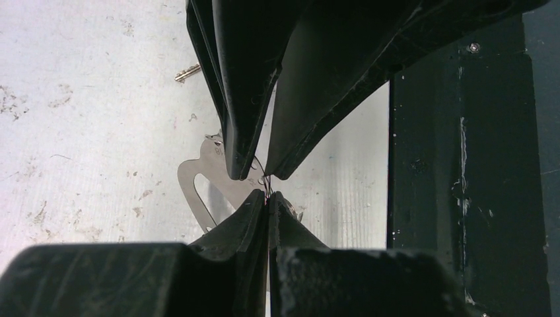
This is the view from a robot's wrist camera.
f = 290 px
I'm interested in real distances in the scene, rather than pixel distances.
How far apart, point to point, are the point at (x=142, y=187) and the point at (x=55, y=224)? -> 79 mm
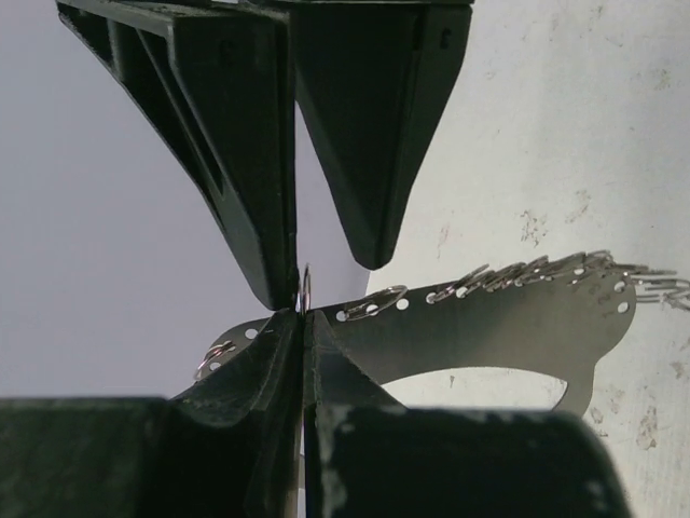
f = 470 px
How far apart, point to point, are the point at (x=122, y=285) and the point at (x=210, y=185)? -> 565 mm
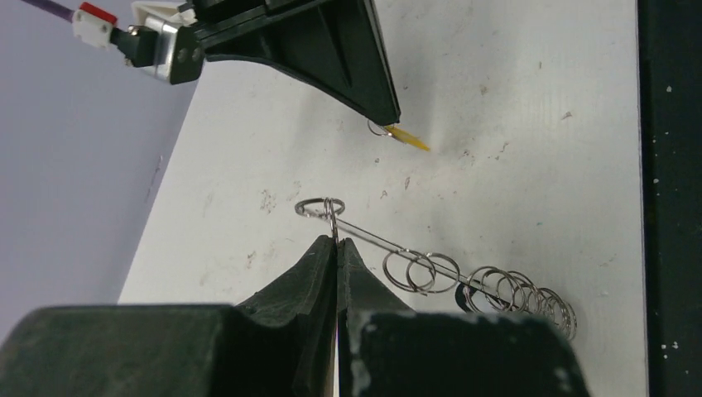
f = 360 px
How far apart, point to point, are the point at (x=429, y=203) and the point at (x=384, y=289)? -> 204 mm
